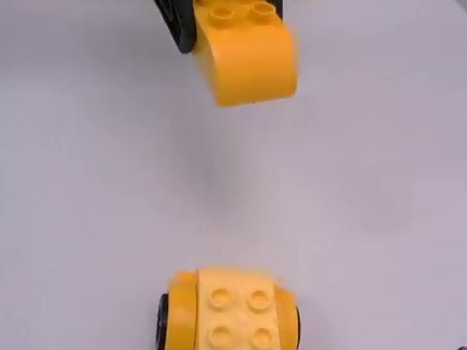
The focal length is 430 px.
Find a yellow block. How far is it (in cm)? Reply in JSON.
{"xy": [245, 51], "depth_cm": 15.1}
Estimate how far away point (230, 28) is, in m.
0.15
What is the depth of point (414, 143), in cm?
32.8
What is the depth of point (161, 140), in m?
0.28
